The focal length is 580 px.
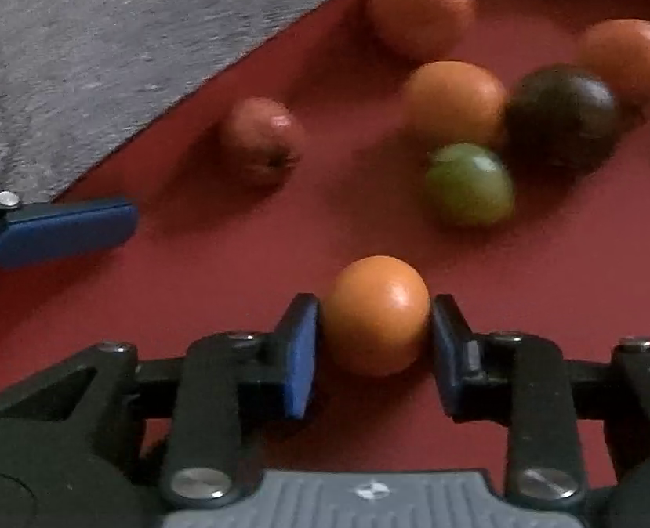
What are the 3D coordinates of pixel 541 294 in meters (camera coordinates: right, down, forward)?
(0.067, 0.011, 0.176)

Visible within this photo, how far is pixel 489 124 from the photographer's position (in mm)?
184

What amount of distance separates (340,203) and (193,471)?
0.15 metres

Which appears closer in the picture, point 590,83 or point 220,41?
point 590,83

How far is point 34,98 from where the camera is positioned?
0.25 m

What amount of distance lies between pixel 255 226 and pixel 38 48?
17.5cm

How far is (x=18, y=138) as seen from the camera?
9.46 inches

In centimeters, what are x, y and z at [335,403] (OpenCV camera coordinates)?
(0.3, 4.2, 17.2)

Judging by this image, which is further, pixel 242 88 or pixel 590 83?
pixel 242 88

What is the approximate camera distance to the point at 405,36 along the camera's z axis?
8.41 inches

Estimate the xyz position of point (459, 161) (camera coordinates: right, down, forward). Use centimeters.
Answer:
(4.2, -3.1, 17.6)

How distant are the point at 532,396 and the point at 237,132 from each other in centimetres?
14.4

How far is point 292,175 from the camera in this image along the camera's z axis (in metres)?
0.21

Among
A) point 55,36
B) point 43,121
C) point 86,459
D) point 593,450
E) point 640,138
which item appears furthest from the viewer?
point 55,36

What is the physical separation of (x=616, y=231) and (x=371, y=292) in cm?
9.9

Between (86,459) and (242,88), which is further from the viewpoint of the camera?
(242,88)

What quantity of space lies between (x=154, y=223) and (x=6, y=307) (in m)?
0.07

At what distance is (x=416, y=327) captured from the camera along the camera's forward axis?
0.14 m

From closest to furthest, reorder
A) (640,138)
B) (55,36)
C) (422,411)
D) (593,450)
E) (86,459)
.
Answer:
(86,459), (593,450), (422,411), (640,138), (55,36)

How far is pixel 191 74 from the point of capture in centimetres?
24.1

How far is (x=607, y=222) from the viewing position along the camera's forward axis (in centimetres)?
18.2

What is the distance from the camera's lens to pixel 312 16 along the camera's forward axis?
8.23 inches
